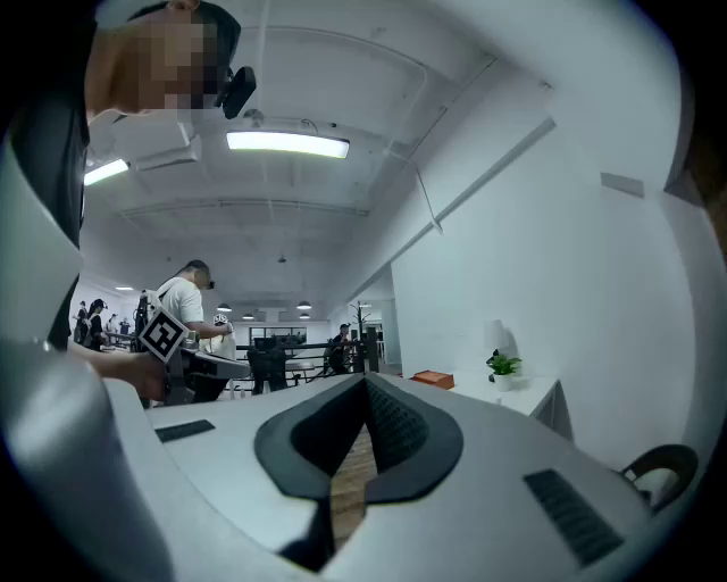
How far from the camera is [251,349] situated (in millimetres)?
1753

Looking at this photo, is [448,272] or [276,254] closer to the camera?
[448,272]

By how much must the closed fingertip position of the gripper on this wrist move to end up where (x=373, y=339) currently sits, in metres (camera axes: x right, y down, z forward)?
(0.169, 0.941, 3.262)

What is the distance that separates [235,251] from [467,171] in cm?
537.2

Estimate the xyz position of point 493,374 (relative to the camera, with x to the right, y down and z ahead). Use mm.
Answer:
(697, 459, 743)

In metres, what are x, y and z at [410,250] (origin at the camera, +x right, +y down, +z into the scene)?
(0.558, -0.484, 2.029)

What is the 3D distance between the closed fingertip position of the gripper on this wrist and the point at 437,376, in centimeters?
113.4

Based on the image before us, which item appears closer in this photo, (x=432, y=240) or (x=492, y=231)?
(x=492, y=231)

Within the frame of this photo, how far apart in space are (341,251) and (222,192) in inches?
128.86

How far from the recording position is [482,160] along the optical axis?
95.4 cm

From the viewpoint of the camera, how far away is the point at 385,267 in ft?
8.922

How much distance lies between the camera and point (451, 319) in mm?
1410

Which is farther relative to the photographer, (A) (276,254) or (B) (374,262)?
(A) (276,254)

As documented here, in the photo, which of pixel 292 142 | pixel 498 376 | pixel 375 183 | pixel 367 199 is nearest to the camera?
pixel 498 376

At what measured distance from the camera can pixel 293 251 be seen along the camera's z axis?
457.7 cm

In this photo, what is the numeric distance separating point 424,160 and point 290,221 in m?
2.984

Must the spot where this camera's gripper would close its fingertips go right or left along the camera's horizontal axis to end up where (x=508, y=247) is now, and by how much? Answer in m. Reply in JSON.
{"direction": "right", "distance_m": 0.948}

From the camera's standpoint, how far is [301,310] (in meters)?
5.717

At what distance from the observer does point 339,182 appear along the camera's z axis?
8.264ft

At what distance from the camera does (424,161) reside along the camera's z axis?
1.603 meters

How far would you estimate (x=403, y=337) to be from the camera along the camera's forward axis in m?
2.155

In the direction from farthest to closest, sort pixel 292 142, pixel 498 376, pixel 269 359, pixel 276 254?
1. pixel 276 254
2. pixel 269 359
3. pixel 292 142
4. pixel 498 376

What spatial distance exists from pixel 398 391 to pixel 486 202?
58.28 inches

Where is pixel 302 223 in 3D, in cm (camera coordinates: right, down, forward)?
(-141.1, -151.1, 359.8)

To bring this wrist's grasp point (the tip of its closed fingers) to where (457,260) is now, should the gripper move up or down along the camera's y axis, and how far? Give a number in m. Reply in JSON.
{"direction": "up", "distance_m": 0.304}

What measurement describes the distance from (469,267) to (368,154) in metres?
2.057

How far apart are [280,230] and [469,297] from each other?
4003 mm
